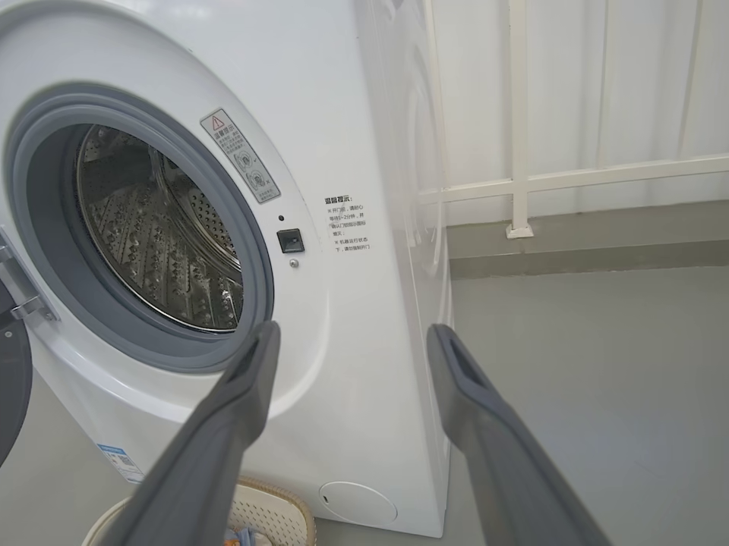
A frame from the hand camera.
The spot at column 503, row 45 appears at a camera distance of 89 cm.
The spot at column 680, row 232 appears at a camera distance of 98 cm.
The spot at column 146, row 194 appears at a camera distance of 63 cm.
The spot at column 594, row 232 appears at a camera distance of 107 cm.
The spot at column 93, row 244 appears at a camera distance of 48 cm.
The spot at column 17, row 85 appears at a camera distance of 31 cm.
